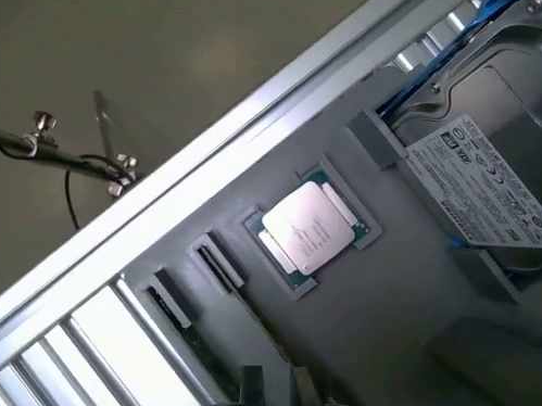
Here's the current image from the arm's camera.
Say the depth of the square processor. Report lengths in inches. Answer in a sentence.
It's roughly 9.3 in from the lens.

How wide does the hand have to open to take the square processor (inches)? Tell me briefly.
Something like 1.5 in.

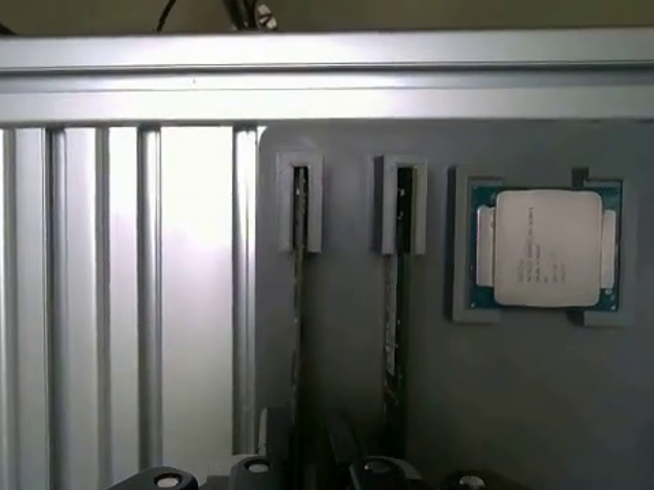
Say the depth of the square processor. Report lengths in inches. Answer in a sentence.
It's roughly 7.5 in from the lens.

